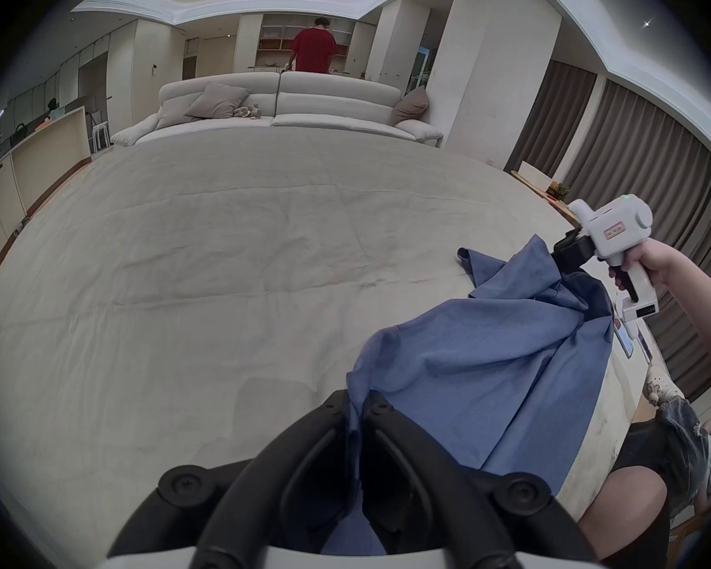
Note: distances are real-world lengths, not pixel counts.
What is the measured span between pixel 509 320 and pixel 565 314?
96 millimetres

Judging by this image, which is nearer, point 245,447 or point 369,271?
point 245,447

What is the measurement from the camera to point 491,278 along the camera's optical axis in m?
0.26

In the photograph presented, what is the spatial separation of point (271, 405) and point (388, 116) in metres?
2.42

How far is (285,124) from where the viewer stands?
135.6cm

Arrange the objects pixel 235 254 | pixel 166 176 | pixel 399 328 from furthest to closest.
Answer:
1. pixel 166 176
2. pixel 235 254
3. pixel 399 328

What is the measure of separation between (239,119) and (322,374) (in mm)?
1932

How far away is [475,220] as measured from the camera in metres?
0.40

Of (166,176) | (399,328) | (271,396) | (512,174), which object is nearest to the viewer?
(271,396)

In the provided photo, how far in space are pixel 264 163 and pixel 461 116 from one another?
180.1 cm

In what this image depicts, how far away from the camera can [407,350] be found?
168 millimetres

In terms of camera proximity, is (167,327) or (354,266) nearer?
(167,327)

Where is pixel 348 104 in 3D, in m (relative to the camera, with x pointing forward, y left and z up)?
(1.715, 0.070, 1.614)

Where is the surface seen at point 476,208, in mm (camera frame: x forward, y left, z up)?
(451, -262, 167)

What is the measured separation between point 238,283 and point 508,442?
26.4 cm

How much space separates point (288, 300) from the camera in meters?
0.20

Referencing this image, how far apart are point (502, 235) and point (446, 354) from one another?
1.135ft

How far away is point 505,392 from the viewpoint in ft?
0.50

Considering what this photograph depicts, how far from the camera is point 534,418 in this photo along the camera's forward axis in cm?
13.5

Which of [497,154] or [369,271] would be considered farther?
[497,154]

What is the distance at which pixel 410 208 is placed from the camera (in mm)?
363

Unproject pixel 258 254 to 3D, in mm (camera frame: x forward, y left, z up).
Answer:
(227, 100, 31)

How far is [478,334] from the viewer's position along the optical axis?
18.2 cm
